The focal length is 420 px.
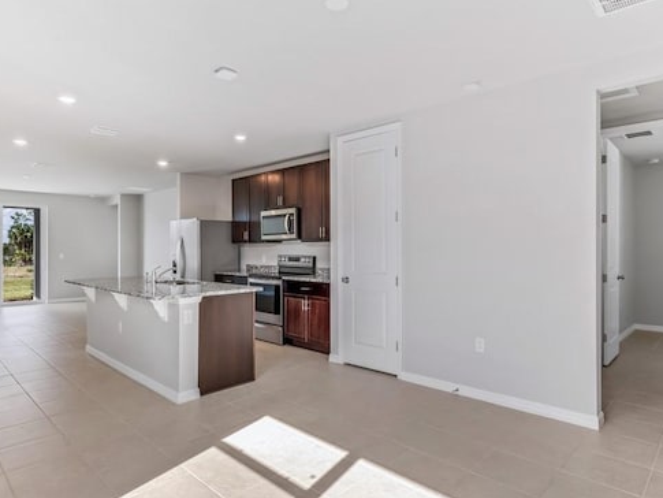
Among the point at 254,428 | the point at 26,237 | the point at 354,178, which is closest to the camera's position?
the point at 254,428

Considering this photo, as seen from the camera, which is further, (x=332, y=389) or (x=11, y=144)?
(x=11, y=144)

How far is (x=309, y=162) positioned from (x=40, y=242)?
7.35m

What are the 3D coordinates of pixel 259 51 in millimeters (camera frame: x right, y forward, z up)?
(-469, 2669, 1270)

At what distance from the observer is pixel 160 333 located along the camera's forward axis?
3.72 meters

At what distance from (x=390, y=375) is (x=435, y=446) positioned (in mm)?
1487

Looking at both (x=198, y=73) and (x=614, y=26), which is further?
(x=198, y=73)

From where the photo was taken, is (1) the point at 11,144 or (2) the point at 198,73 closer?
(2) the point at 198,73

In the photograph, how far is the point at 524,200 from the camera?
11.0ft

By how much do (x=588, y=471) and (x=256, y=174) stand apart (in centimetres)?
548

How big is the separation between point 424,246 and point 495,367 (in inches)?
46.6

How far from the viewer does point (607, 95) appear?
3386 millimetres

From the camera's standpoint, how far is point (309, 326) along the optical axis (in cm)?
520

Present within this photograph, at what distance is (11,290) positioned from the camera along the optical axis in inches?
355

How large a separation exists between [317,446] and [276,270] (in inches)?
159

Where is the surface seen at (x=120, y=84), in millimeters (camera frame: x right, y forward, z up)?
(-1611, 3142, 1259)

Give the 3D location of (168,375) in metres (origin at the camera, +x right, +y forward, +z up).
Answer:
(-1.42, 3.60, -1.10)

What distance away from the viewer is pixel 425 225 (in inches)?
154

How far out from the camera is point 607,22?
8.02 ft

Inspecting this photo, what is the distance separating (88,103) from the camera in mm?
3535

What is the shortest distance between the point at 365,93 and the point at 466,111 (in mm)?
899

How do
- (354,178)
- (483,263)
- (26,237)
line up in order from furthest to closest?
(26,237)
(354,178)
(483,263)

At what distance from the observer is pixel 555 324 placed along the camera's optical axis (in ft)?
10.5
